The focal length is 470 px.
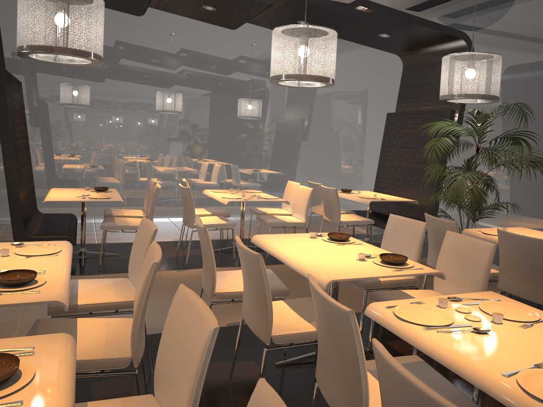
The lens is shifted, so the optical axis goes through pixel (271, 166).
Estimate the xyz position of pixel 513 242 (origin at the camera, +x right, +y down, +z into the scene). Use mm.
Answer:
(1703, 537, 3298)

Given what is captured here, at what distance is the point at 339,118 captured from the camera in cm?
902

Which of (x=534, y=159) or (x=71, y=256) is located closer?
(x=71, y=256)

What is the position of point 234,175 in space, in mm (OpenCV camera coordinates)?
(-653, 151, 8309)

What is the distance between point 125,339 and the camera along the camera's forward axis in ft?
7.20

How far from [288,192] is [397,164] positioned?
1.77 meters

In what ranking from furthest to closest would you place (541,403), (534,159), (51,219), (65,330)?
(51,219) > (534,159) > (65,330) > (541,403)

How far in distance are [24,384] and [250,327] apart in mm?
1377

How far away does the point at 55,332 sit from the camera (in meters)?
2.22

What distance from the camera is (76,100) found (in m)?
7.26

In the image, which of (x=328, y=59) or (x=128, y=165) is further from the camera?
(x=128, y=165)

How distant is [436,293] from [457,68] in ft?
9.50

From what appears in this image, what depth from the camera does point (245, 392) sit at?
264 centimetres

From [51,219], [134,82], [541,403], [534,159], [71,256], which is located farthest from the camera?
[134,82]

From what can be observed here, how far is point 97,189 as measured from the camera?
18.2ft

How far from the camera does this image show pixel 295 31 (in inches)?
166

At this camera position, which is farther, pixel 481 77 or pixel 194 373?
pixel 481 77

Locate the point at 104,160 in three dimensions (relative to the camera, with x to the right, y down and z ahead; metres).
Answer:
(-2.66, -0.09, 7.48)

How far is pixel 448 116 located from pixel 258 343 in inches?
169

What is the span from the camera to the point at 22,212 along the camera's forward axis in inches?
176

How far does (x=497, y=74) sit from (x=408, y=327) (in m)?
4.07

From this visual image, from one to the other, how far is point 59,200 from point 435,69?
5.32 metres

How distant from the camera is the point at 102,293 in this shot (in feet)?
9.19
